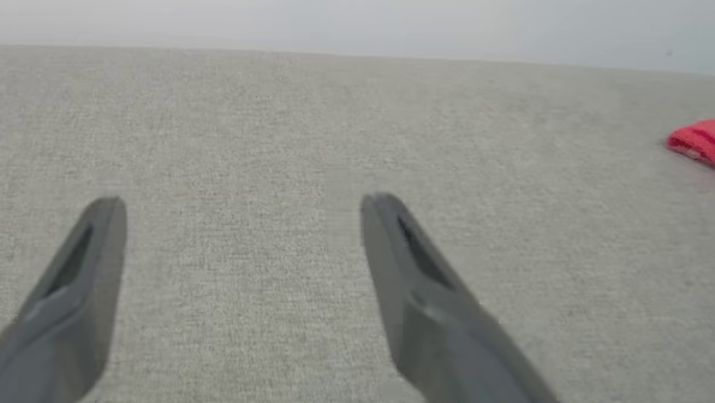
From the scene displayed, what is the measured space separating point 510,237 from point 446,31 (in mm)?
405

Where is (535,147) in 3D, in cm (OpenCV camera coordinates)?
(10.5, -3.3, 37.8)

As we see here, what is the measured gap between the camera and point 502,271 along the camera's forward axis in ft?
0.95

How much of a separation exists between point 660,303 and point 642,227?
5.2 cm

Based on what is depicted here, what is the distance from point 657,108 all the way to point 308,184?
28.2 cm

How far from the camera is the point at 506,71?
1.538ft

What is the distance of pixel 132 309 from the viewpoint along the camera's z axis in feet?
0.78

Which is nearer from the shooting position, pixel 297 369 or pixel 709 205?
pixel 297 369

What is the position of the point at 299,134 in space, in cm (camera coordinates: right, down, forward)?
(-3.4, -4.0, 35.1)

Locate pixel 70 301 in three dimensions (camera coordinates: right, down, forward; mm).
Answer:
(-39, 14, 77)

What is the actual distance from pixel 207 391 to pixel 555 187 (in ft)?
0.72

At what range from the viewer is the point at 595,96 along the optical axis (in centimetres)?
45.3

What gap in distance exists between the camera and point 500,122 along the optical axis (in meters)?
0.40

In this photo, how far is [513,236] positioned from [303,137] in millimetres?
125

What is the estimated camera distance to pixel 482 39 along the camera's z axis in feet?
2.22

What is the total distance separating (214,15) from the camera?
56.7 centimetres

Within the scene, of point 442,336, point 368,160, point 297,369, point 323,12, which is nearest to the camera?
point 442,336

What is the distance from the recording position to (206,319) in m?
0.24

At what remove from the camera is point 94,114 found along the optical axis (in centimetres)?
33.9

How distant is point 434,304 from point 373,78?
355 millimetres

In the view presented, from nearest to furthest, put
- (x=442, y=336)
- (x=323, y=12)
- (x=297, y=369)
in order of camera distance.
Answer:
(x=442, y=336), (x=297, y=369), (x=323, y=12)

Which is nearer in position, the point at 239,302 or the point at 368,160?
the point at 239,302

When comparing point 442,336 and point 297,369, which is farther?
point 297,369
